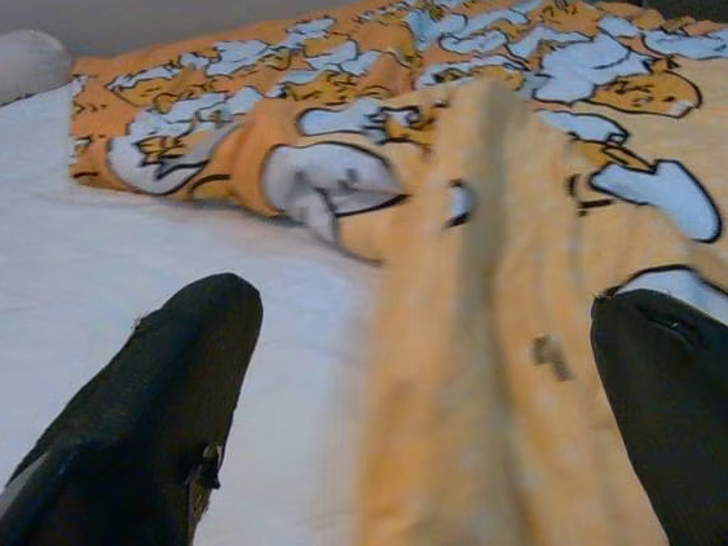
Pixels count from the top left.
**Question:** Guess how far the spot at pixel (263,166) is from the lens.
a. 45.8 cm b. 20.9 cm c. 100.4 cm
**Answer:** a

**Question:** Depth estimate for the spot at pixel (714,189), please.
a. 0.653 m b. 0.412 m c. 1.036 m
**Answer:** b

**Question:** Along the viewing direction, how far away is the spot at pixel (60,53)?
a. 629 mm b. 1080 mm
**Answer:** b

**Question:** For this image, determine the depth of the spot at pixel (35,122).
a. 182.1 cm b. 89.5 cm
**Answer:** b

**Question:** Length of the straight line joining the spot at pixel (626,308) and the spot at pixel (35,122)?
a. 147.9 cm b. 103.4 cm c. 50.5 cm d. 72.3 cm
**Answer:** b

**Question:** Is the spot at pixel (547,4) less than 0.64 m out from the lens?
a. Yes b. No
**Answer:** b

